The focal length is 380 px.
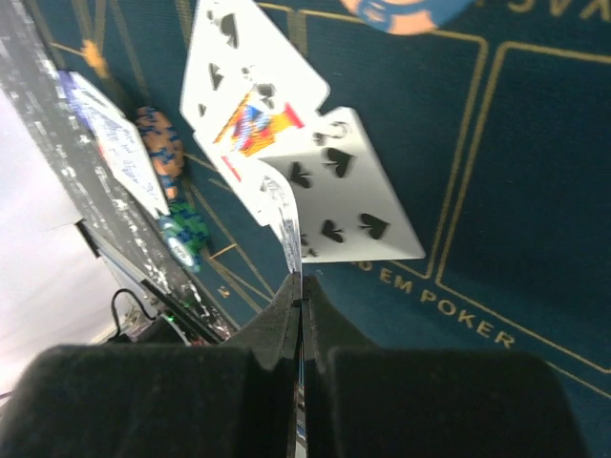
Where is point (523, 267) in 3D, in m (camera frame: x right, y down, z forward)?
(0.068, 0.011, 0.116)

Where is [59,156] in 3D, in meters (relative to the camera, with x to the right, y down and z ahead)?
(-0.327, -0.102, 0.491)

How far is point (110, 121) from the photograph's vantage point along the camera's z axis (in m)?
0.223

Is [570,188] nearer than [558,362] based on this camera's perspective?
Yes

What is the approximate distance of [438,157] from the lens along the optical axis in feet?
0.374

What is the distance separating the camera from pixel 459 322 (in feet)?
0.492

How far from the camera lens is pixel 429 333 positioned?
168 mm

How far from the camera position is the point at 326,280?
0.201 metres

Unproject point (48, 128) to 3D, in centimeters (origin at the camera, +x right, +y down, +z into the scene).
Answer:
(-31.3, -12.7, 45.0)

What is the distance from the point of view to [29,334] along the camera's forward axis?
0.721 meters

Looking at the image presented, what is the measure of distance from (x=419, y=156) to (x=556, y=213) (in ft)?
0.135

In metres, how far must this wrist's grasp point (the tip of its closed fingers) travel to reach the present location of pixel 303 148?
0.054

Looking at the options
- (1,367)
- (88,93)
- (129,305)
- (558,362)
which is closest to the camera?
(558,362)

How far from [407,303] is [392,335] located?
0.098ft

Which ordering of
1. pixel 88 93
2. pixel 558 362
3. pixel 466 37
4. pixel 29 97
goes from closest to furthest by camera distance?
pixel 466 37
pixel 558 362
pixel 88 93
pixel 29 97

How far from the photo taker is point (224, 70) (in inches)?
6.19

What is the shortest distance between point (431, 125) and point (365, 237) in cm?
6.0

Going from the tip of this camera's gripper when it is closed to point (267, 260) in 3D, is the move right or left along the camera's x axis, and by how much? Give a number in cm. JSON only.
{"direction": "left", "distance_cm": 2.2}

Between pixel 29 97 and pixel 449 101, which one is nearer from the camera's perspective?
pixel 449 101

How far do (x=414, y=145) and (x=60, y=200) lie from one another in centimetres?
71.5

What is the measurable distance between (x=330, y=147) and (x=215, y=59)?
0.065 meters

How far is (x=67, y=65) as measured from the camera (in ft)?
0.909

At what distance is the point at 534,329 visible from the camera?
12.7cm

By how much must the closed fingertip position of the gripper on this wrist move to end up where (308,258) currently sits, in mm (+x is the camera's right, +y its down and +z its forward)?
(3, -6, 50)

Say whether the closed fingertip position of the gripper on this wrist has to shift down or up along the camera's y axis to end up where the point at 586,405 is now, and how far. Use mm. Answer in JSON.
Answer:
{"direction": "down", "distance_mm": 41}

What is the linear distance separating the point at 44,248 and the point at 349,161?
2.385 ft

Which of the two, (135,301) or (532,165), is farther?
(135,301)
